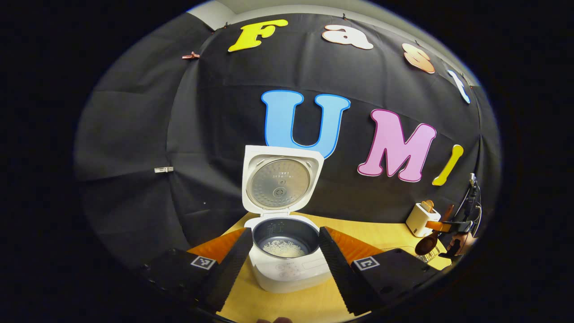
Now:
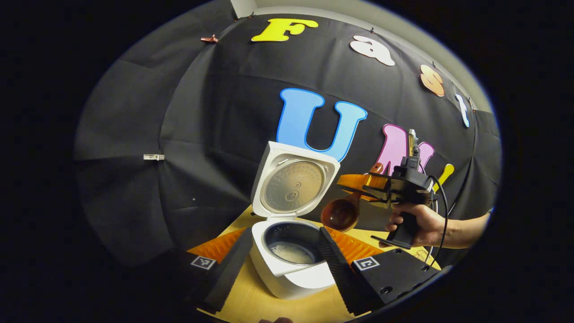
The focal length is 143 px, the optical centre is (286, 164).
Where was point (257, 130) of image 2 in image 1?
[247, 135]
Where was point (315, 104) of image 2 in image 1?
[295, 101]
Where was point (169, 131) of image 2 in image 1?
[174, 145]
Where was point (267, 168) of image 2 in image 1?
[246, 169]
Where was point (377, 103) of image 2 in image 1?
[360, 90]
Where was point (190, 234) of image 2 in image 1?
[204, 235]
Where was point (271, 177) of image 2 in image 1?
[252, 178]
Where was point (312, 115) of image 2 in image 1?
[294, 112]
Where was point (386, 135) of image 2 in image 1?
[376, 121]
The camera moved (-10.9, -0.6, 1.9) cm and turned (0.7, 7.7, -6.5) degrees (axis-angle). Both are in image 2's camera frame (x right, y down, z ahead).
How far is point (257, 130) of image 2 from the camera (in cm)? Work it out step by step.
Match in image 1: (247, 135)
Lens distortion: too large to triangulate
Estimated depth ≈ 54.6 cm
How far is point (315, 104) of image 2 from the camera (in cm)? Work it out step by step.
Match in image 1: (295, 101)
Lens distortion: too large to triangulate
Estimated depth ≈ 47.9 cm
